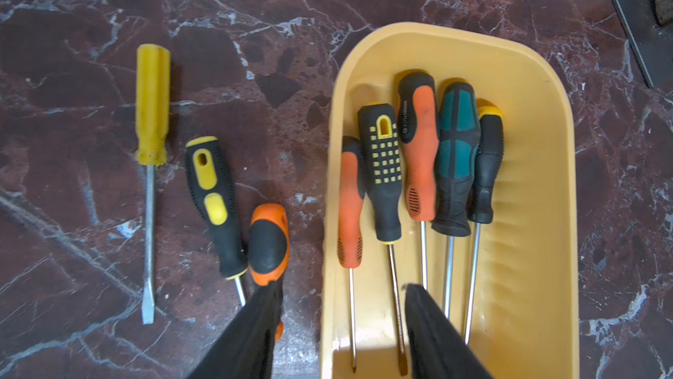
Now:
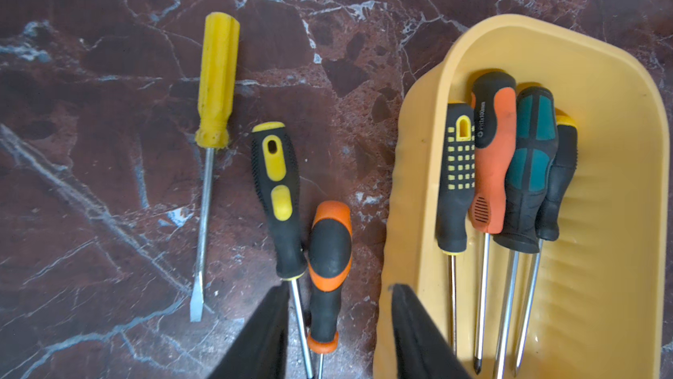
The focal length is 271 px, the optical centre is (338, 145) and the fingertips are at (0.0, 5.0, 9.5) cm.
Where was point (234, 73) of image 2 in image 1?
[167, 96]
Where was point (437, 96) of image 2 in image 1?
[334, 102]
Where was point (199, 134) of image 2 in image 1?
[138, 154]
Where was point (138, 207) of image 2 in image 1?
[89, 224]
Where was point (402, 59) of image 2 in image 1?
[332, 68]
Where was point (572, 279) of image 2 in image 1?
[513, 259]
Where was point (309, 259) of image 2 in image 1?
[248, 258]
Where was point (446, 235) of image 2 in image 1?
[381, 226]
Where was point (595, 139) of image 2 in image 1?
[518, 125]
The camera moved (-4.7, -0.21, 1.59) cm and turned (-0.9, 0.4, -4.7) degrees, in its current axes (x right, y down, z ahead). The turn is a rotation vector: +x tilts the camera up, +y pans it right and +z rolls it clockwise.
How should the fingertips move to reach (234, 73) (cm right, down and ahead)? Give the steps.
Same point in image 1: (167, 96)
Lens distortion: small
Without the rotation = (167, 96) rotated by (0.9, -0.4, 4.7) degrees = (169, 77)
Disparity in x = 169 - 234 = -65 px
Pixels from centre = 169 - 338 = -169 px
Depth = (focal length · move right - pixels from centre · move ahead) / disparity = (271 · (-4.7) - (-169) · 1.59) / (-65) = (-1273.7 - (-268.71)) / (-65) = -1004.99 / (-65) = 15.5 cm
Right of the camera ≈ -5.9 cm
Down from the camera ≈ -3.8 cm
From the fingertips = (right, down, depth) - fingertips = (-5.9, -3.8, 15.5) - (0.0, 5.0, 9.5) = (-5.9, -8.8, 6.0) cm
If I closed now, would that point be between the fingertips? no
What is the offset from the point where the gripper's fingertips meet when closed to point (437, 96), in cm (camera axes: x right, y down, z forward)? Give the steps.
Same point in image 1: (334, 102)
Lens distortion: small
Without the rotation = (334, 102) rotated by (0.9, -0.4, 4.7) degrees = (336, 97)
Disparity in x = 336 - 437 = -101 px
Pixels from centre = 336 - 338 = -2 px
Depth = (focal length · move right - pixels from centre · move ahead) / disparity = (271 · (-4.7) - (-2) · 1.59) / (-101) = (-1273.7 - (-3.18)) / (-101) = -1270.52 / (-101) = 12.6 cm
Right of the camera ≈ 4.6 cm
Down from the camera ≈ -2.1 cm
From the fingertips = (right, down, depth) - fingertips = (4.6, -2.1, 12.6) - (0.0, 5.0, 9.5) = (4.6, -7.1, 3.1) cm
If I closed now, would that point be between the fingertips? no
